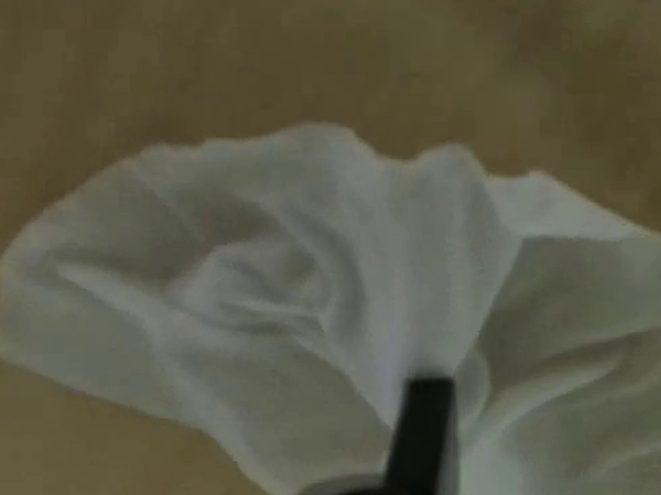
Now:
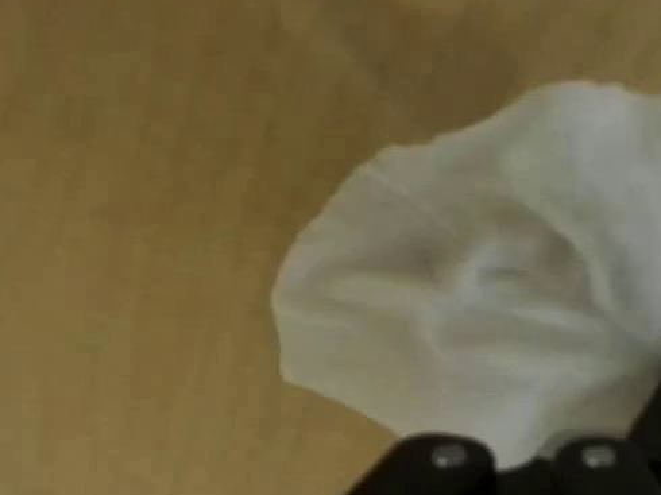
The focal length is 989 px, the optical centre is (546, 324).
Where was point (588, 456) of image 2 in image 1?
on the gripper
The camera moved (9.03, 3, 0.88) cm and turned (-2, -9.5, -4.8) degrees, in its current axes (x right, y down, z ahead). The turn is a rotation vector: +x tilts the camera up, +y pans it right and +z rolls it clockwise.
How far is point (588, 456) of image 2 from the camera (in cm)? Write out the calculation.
Same point in image 1: it moves with the camera, so can't triangulate
Estimated depth: about 12.1 cm
